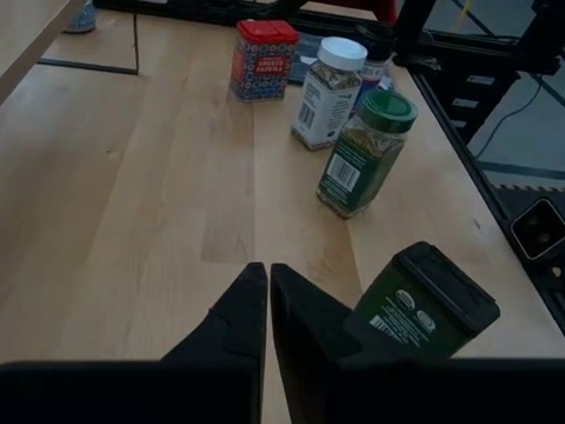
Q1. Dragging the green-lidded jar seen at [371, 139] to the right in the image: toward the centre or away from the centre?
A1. Away from the centre.

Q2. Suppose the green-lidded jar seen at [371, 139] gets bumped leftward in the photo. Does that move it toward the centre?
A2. Yes.

